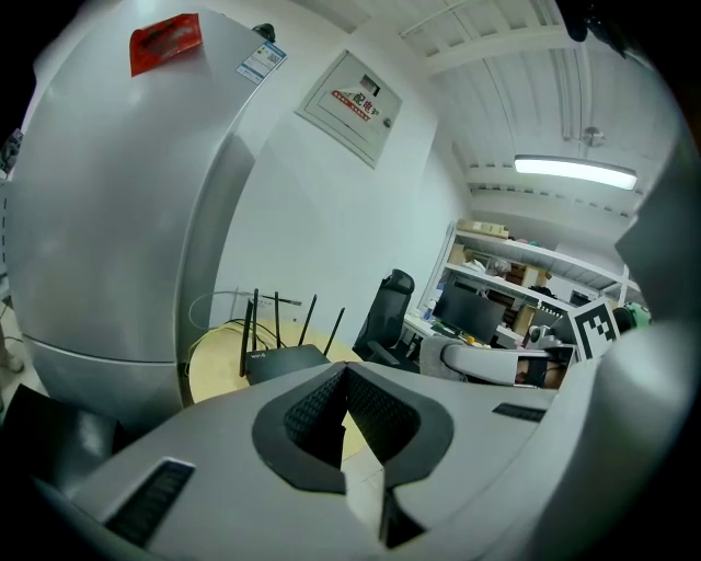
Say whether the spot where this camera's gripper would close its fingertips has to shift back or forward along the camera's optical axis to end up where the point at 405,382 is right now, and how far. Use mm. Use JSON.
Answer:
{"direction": "back", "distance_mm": 38}

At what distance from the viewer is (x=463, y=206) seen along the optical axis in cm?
209.4

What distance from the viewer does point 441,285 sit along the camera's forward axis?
1.93m

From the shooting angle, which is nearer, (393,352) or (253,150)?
(253,150)

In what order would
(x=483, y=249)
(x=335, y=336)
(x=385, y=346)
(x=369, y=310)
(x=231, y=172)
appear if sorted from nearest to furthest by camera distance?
(x=231, y=172), (x=335, y=336), (x=369, y=310), (x=385, y=346), (x=483, y=249)

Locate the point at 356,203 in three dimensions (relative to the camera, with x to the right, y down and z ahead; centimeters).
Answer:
(4.3, -39.3, 82.7)

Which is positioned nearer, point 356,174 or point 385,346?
point 356,174

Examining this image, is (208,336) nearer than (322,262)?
Yes

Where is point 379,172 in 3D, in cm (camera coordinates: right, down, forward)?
(17.7, -59.8, 84.0)

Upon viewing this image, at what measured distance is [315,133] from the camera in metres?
0.59

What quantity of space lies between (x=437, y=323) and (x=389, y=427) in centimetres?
187.0

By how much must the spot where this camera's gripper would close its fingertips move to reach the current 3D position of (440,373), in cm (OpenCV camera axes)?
(8.9, 4.7, 3.6)

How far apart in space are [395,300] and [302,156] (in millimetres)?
1258

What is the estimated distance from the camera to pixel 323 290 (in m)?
0.88

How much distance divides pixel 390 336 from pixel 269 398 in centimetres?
147.3

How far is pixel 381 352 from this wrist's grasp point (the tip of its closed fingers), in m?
0.96

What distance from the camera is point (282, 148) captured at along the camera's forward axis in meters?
0.55

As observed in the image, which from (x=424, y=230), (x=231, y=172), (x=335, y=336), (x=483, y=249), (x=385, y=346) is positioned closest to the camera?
(x=231, y=172)

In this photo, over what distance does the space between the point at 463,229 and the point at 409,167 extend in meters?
1.32

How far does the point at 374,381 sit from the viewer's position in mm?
75

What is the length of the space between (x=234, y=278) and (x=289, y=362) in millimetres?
427

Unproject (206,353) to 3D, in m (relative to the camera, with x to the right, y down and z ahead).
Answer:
(-0.397, 0.213, 0.354)

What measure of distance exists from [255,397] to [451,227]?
2.42m

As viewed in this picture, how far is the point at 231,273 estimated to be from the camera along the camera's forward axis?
0.60 metres

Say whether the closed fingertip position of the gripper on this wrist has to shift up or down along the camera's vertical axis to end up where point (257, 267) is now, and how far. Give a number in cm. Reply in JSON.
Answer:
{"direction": "up", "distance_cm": 9.5}

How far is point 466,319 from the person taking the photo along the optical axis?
1414 millimetres

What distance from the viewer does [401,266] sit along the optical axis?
5.060 ft
